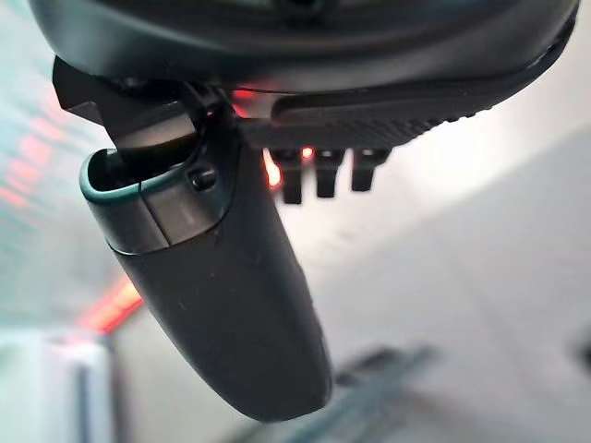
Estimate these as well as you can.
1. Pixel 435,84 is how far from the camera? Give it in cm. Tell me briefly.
Pixel 435,84 appears at a camera distance of 4.7 centimeters.
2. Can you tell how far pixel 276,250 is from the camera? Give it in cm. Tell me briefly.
The scene depth at pixel 276,250 is 6.6 centimeters.
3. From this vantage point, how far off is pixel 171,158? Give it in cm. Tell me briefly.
In camera coordinates, pixel 171,158 has a depth of 4.9 centimeters.
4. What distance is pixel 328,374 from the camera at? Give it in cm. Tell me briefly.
Pixel 328,374 has a depth from the camera of 9.3 centimeters.
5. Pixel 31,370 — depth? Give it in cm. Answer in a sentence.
From the viewpoint of this photo, pixel 31,370 is 100.8 centimeters away.
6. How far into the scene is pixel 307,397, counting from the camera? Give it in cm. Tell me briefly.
The range from the camera to pixel 307,397 is 8.9 centimeters.
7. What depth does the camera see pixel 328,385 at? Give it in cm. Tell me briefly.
Pixel 328,385 has a depth from the camera of 9.3 centimeters.
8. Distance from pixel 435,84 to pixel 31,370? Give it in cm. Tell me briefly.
The Euclidean distance from pixel 31,370 to pixel 435,84 measures 147.9 centimeters.
